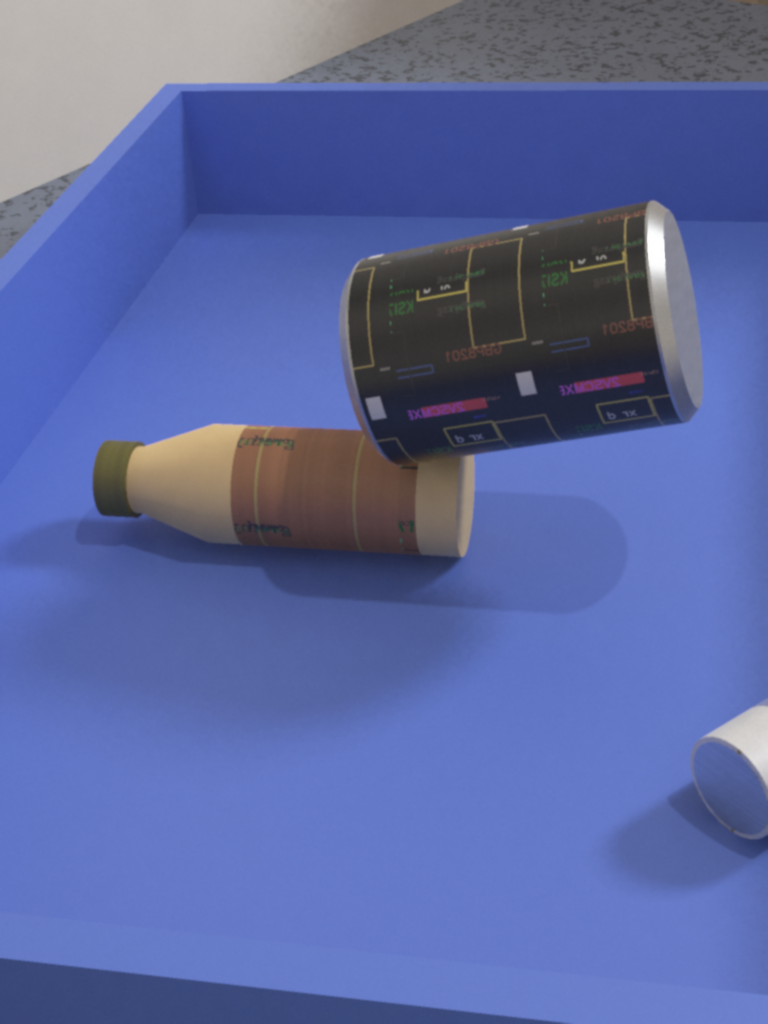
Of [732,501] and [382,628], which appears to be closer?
[382,628]

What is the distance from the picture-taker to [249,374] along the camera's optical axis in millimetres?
717

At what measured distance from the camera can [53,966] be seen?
34.0cm

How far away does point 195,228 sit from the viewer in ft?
2.847

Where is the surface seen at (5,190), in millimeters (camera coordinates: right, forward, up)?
(-228, 929, 194)

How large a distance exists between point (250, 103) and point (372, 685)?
0.432 metres

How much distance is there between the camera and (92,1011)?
346 millimetres

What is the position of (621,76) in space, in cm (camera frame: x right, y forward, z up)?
(16.2, 105.0, 29.7)

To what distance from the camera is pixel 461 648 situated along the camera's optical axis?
53.7 cm

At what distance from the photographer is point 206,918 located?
17.39 inches

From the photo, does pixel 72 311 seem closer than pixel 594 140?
Yes

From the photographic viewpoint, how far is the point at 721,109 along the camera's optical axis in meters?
0.796

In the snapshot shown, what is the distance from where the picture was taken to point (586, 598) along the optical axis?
1.827ft

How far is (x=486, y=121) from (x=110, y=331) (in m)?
0.233

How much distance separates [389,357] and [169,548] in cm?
14.4

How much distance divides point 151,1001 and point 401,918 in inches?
4.43

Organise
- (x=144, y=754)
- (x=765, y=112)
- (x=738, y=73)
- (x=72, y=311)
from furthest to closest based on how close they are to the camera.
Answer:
(x=738, y=73) > (x=765, y=112) > (x=72, y=311) > (x=144, y=754)

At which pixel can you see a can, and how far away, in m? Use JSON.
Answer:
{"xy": [523, 337], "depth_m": 0.490}
